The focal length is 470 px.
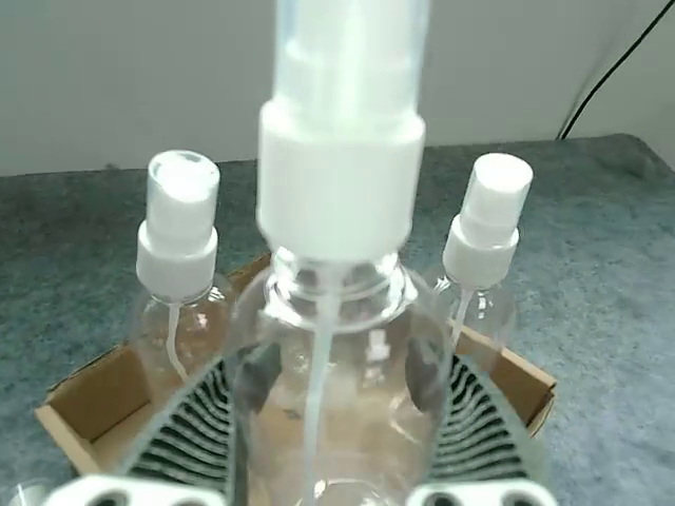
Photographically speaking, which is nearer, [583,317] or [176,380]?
[176,380]

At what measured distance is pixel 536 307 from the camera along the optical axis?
300mm

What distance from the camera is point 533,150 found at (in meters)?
0.45

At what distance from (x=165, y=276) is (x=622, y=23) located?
475mm

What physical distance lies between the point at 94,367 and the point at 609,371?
0.858 feet

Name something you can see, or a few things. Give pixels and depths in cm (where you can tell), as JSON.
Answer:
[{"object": "clear bottle", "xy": [338, 317]}, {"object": "box", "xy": [93, 414], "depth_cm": 20.5}]

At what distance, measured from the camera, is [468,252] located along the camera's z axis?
0.521 feet

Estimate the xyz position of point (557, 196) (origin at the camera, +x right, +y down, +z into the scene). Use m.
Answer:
(0.172, -0.047, 0.397)

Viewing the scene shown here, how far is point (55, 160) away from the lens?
1.253 ft

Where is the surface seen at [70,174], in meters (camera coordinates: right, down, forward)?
(-0.217, -0.061, 0.371)

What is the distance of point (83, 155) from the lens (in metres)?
0.39

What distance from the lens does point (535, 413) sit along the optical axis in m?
0.22

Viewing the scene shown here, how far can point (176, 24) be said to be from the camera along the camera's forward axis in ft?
1.15

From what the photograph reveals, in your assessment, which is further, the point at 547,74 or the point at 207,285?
the point at 547,74

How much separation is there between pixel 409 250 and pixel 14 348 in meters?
0.24

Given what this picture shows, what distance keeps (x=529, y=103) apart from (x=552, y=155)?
0.05 meters

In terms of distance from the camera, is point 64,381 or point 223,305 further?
point 64,381

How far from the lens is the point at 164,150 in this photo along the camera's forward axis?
15.69 inches
